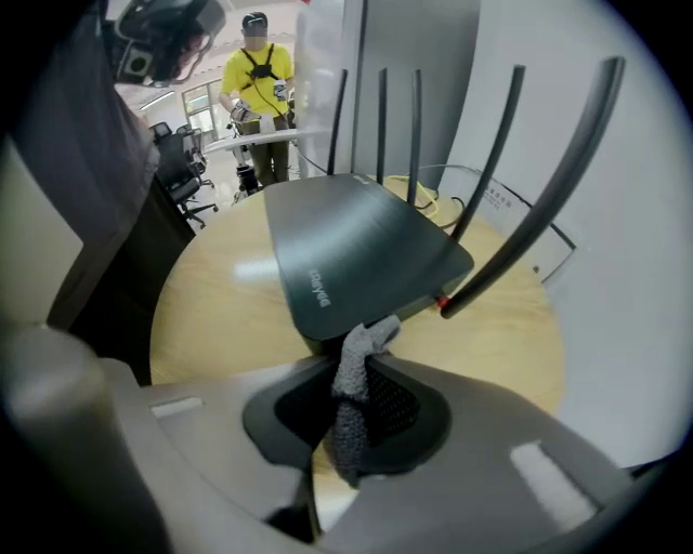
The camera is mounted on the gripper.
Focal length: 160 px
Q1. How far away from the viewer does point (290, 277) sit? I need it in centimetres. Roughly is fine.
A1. 11

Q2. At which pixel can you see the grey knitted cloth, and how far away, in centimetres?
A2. (350, 401), 8 cm

